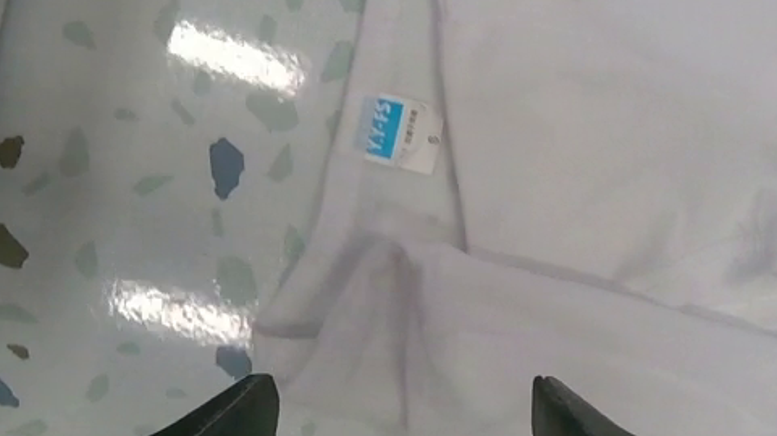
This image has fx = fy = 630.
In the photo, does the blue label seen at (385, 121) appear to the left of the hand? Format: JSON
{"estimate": true}

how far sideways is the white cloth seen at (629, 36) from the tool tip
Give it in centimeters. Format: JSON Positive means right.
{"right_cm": 8.3}

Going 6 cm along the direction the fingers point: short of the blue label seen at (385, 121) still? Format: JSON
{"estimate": true}

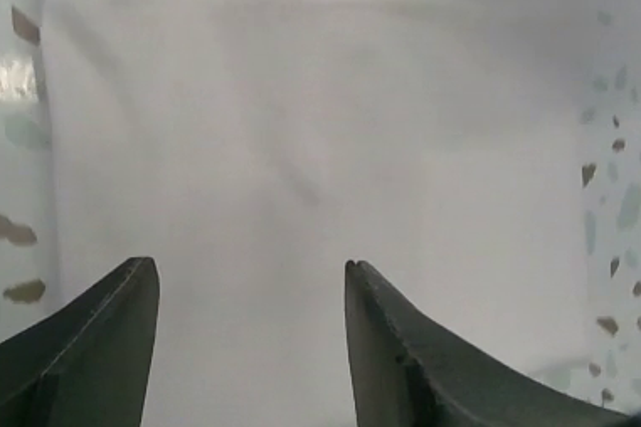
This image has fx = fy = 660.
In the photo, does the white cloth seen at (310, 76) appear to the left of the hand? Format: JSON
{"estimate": false}

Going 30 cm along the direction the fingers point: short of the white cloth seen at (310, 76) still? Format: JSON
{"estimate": false}

